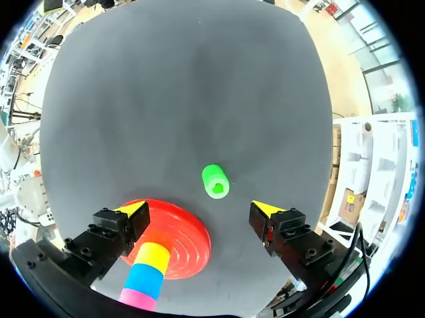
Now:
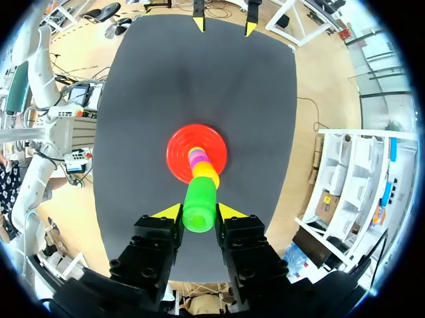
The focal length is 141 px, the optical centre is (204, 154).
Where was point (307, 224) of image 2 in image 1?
[330, 227]
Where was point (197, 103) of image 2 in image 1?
[131, 156]
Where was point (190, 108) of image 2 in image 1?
[123, 169]
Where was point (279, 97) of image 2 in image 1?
[305, 101]
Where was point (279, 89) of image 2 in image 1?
[300, 84]
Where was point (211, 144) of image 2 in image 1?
[172, 237]
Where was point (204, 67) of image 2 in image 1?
[135, 74]
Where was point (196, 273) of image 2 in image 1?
out of view
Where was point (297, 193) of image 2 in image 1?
hidden
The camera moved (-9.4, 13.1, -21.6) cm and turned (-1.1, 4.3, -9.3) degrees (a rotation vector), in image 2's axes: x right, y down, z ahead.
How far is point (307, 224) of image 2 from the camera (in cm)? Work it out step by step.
Match in image 1: (330, 227)
Lens distortion: too large to triangulate
Depth by eye ≈ 121.4 cm
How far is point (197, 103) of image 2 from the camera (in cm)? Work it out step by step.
Match in image 1: (131, 156)
Lens distortion: too large to triangulate
Depth by eye ≈ 38.6 cm
